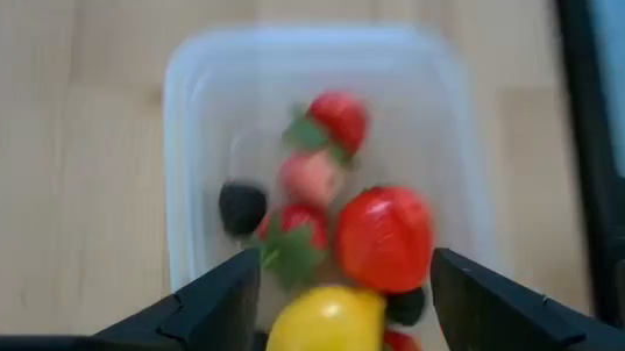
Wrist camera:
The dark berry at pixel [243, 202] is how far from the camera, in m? 0.175 m
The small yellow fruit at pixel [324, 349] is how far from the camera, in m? 0.138 m
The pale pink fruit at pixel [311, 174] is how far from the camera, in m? 0.166 m
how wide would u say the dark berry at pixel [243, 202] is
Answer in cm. 2.3 cm
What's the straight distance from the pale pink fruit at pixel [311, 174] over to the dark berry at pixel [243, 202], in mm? 35 mm
